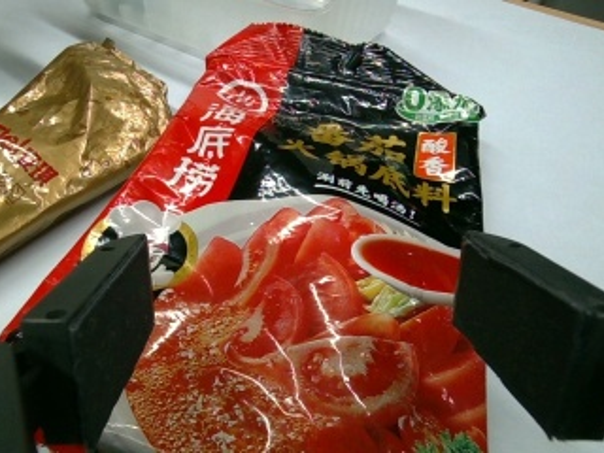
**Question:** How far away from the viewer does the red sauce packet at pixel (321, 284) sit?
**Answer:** Around 12.5cm

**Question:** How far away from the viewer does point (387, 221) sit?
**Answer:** Around 14.8cm

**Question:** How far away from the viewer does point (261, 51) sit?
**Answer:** Around 22.0cm

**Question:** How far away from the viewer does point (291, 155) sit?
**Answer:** Around 16.6cm

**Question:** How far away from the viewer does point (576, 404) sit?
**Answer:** Around 6.7cm

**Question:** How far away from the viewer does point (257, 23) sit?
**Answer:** Around 23.0cm

